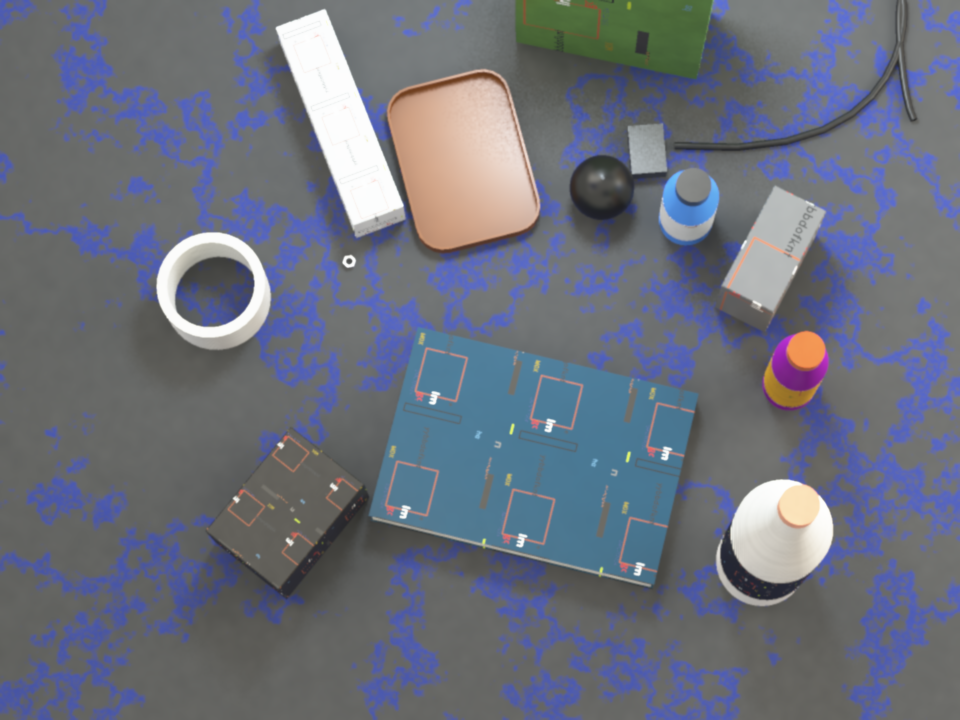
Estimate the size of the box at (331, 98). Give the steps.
Real size ≈ 20.1 cm
Edges: (300, 18), (382, 227)
Size in pixels = sqrt((382 - 300)^2 + (227 - 18)^2) = 225 px
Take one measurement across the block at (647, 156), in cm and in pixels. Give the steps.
Real size ≈ 4.7 cm
Edges: (644, 125), (649, 177)
Size in pixels = sqrt((649 - 644)^2 + (177 - 125)^2) = 52 px
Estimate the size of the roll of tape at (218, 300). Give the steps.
Real size ≈ 10.0 cm
Edges: (188, 239), (240, 343)
Size in pixels = sqrt((240 - 188)^2 + (343 - 239)^2) = 116 px
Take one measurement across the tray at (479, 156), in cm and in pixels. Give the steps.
Real size ≈ 11.1 cm
Edges: (403, 176), (524, 145)
Size in pixels = sqrt((524 - 403)^2 + (176 - 145)^2) = 125 px
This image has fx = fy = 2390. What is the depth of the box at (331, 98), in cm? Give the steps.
Distance from the camera = focal length * real size / size in pixels = 2390 * 20.1 / 225 = 213.5 cm
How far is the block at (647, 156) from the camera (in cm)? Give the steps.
Distance from the camera = focal length * real size / size in pixels = 2390 * 4.7 / 52 = 216.0 cm
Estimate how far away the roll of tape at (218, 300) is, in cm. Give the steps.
Distance from the camera = focal length * real size / size in pixels = 2390 * 10.0 / 116 = 206.0 cm
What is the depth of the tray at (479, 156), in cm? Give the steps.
Distance from the camera = focal length * real size / size in pixels = 2390 * 11.1 / 125 = 212.2 cm
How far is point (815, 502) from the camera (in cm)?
174.0
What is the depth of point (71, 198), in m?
2.117
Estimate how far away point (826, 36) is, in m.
2.136
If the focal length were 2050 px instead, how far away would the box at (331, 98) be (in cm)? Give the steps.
Distance from the camera = focal length * real size / size in pixels = 2050 * 20.1 / 225 = 183.1 cm
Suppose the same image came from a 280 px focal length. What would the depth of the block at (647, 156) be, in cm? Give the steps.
Distance from the camera = focal length * real size / size in pixels = 280 * 4.7 / 52 = 25.3 cm
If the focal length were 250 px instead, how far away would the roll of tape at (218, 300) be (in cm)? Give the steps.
Distance from the camera = focal length * real size / size in pixels = 250 * 10.0 / 116 = 21.6 cm
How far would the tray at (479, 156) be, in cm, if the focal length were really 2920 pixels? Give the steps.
Distance from the camera = focal length * real size / size in pixels = 2920 * 11.1 / 125 = 259.3 cm
